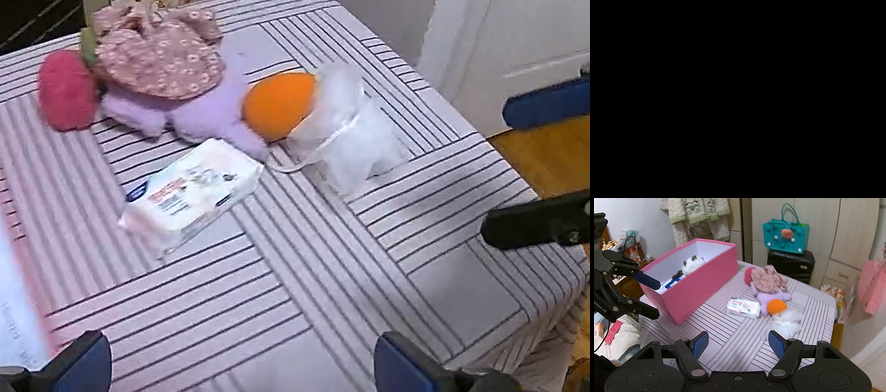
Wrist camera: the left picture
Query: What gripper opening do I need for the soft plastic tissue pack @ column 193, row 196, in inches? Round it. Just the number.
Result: 2
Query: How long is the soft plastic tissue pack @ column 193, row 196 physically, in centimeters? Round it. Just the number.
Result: 9
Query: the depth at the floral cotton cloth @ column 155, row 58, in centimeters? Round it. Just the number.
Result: 36
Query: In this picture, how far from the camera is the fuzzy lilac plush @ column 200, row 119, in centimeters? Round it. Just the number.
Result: 38
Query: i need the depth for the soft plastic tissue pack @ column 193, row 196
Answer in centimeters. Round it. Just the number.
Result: 35
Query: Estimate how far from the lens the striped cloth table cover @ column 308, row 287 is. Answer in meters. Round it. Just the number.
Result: 0.33
